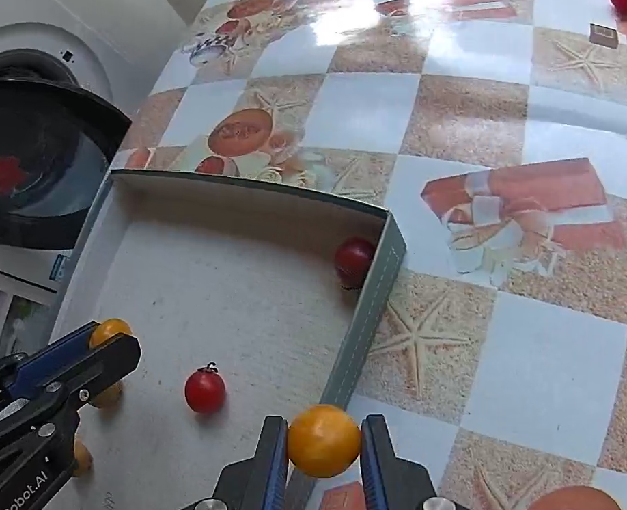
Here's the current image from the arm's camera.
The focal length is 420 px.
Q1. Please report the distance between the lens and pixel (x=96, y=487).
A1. 22.3 centimetres

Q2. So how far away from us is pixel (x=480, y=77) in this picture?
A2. 22.5 centimetres

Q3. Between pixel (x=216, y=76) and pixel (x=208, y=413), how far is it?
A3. 26.5 centimetres

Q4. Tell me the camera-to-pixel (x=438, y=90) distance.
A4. 23.2 centimetres

